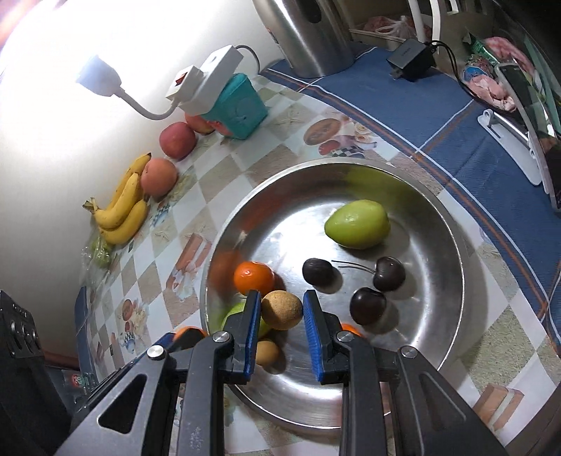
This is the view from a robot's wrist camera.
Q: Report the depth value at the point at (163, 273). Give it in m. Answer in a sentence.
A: Its depth is about 0.294 meters.
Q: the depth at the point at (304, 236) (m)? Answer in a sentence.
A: That's 0.209 meters.
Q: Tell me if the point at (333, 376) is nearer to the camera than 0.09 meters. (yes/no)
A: yes
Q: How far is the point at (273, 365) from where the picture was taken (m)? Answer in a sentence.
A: Its depth is about 0.180 meters.
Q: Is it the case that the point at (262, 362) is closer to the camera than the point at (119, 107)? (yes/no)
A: yes
